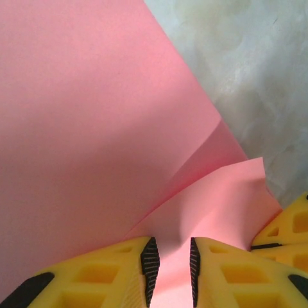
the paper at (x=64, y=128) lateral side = left
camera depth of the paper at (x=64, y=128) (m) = 0.068
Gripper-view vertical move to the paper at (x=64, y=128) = up
